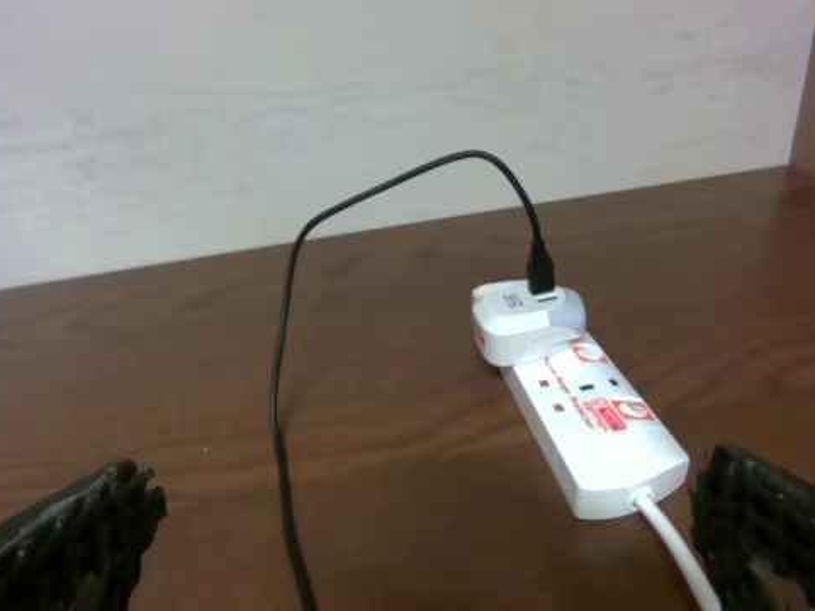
Q: Looking at the image, is the white plug block @ (610, 448) situated on the gripper's left or right?
1: left
2: right
A: 2
Q: how far forward must the claw go to be level with the white plug block @ (610, 448)
1: 0.154 metres
2: 0.462 metres
3: 0.267 metres
A: 1
